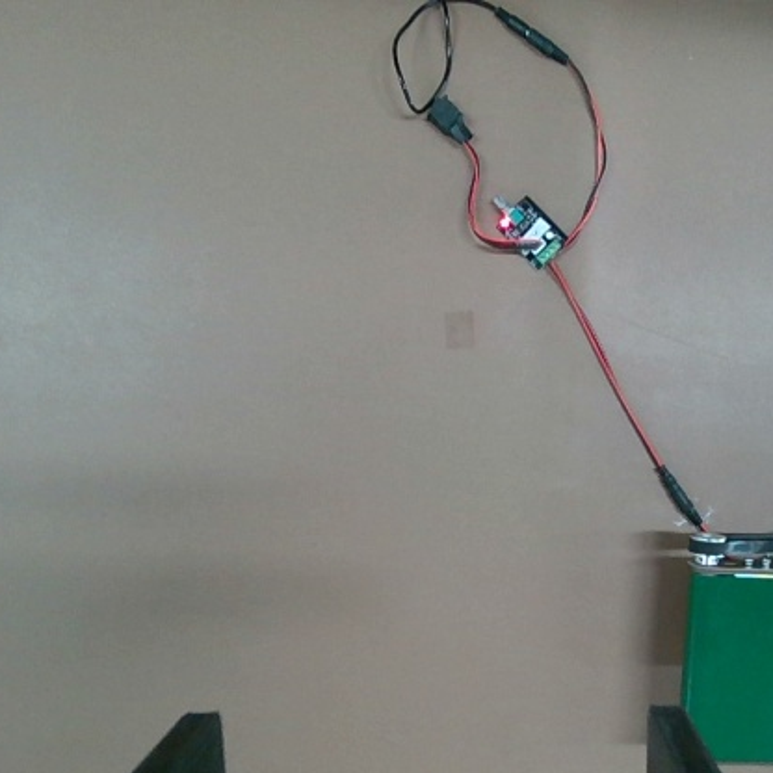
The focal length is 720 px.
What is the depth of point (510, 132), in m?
0.57
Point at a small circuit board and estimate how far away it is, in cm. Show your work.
Location: (523, 222)
Endpoints: (505, 203), (554, 256)
Apparent span = √((554 − 505)² + (256 − 203)²) = 72 px
Real span ≈ 5.8 cm
Depth = focal length × real span / apparent span = 720 × 5.8 / 72 = 58.0 cm
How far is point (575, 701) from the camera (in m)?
0.62
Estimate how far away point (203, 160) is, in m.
0.56
